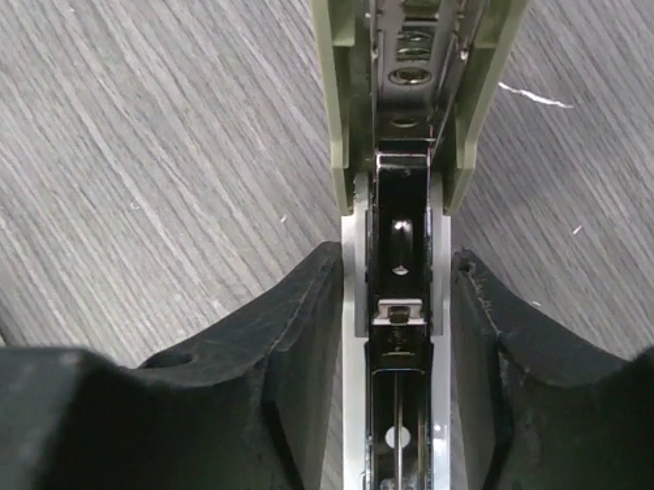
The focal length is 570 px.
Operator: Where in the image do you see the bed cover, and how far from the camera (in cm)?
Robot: No bed cover in view, so I can't say.
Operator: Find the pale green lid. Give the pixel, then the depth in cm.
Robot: (430, 13), 7.2 centimetres
